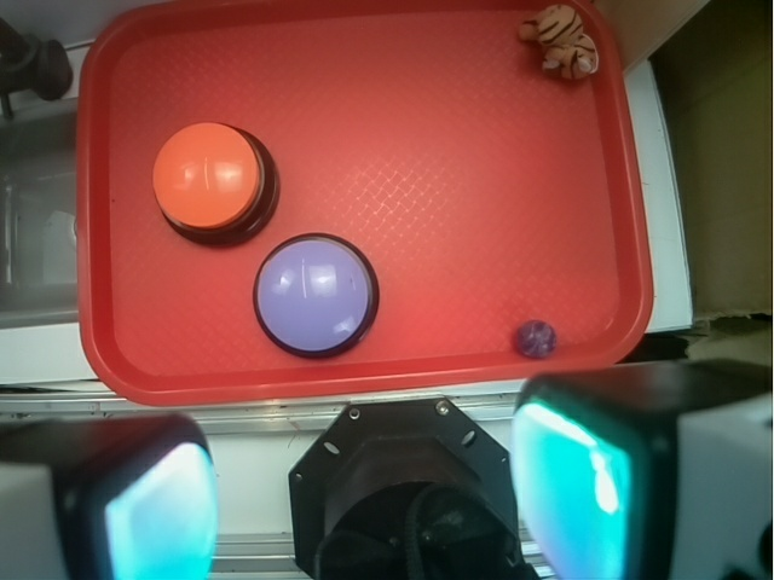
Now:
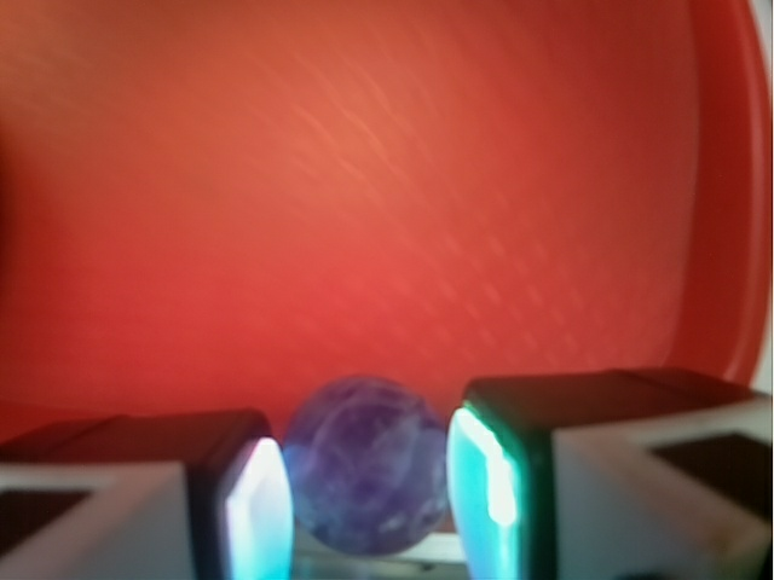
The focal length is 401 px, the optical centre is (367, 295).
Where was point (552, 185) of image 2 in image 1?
[560, 254]
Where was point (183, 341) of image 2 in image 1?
[450, 328]
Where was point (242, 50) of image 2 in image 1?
[453, 231]
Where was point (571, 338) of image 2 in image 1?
[579, 305]
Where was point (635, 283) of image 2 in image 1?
[598, 281]
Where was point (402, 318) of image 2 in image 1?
[519, 308]
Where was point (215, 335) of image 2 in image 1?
[460, 324]
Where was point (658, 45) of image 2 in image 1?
[589, 195]
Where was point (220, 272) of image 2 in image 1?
[459, 303]
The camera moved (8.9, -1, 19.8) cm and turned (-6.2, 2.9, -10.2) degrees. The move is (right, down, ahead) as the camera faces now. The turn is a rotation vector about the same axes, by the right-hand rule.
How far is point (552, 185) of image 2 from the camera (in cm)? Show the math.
In image 1: (560, 254)
Lens distortion: small
Without the rotation = (560, 254) rotated by (6.2, -2.9, 10.2) degrees = (546, 244)
Disparity in y = 244 - 185 = 59 px
Pixels from centre = 244 - 295 = -51 px
Depth = (focal length · move down - pixels from centre · move ahead) / disparity = (401 · (-1) - (-51) · 19.8) / 59 = (-401 - (-1009.8)) / 59 = 608.8 / 59 = 10.3 cm
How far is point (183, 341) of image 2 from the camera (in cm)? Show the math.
In image 1: (450, 328)
Lens distortion: small
Without the rotation = (450, 328) rotated by (6.2, -2.9, 10.2) degrees = (426, 297)
Disparity in x = 426 - 183 = 243 px
Pixels from centre = 426 - 367 = 59 px
Depth = (focal length · move right - pixels from centre · move ahead) / disparity = (401 · 8.9 - 59 · 19.8) / 243 = (3568.9 - 1168.2) / 243 = 2400.7 / 243 = 9.9 cm
